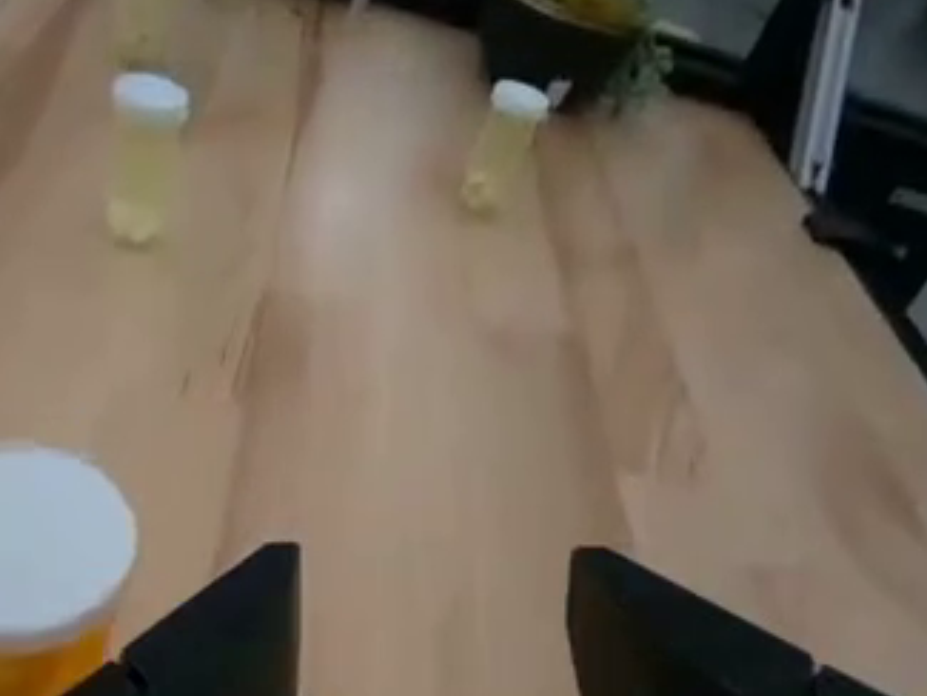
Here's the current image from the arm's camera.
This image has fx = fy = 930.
> which way from the jaws is the white cap at (15,529) in the image, right or left?
left
> If the camera-carrying gripper advances 0.1 metres, do the fingertips travel past the point even with the white cap at (15,529)? (Y/N)
Y
